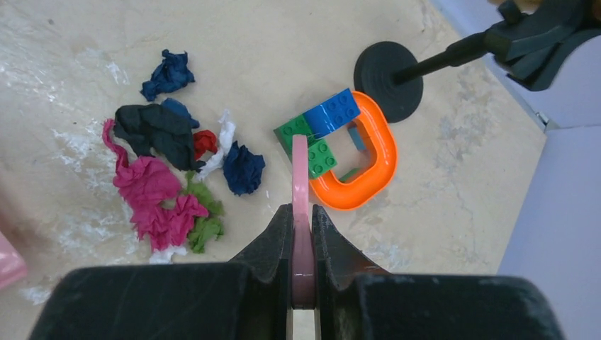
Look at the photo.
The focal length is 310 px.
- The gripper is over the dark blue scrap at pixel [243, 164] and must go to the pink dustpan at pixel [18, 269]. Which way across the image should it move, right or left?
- Left.
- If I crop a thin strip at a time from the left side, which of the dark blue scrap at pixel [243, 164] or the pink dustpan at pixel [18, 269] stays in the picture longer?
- The dark blue scrap.
